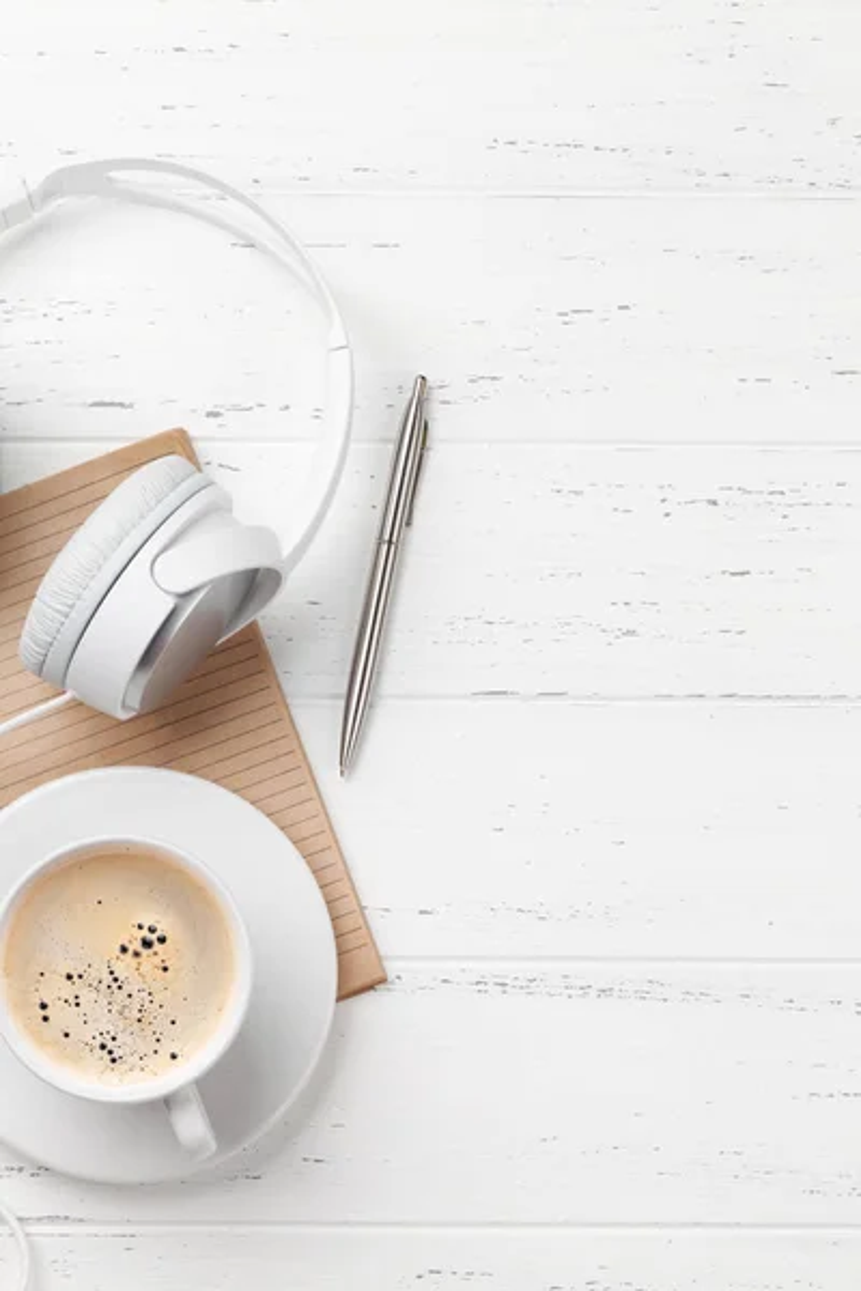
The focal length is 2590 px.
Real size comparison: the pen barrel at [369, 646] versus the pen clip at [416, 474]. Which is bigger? pen barrel
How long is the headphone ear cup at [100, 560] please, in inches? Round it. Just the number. 3
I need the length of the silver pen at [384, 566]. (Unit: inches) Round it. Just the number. 5
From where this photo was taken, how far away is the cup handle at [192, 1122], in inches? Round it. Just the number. 31
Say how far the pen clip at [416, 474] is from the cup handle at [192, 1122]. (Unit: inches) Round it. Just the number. 9
